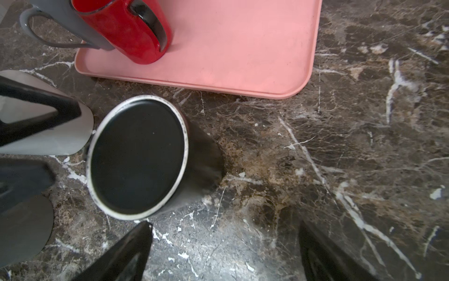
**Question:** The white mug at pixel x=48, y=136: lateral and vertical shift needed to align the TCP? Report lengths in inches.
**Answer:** 8.7 inches left, then 0.1 inches up

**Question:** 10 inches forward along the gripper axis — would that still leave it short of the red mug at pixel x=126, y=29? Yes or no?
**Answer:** no

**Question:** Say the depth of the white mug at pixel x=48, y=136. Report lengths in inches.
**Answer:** 7.7 inches

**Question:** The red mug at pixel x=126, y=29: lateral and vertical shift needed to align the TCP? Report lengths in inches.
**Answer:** 4.7 inches left, then 4.5 inches up

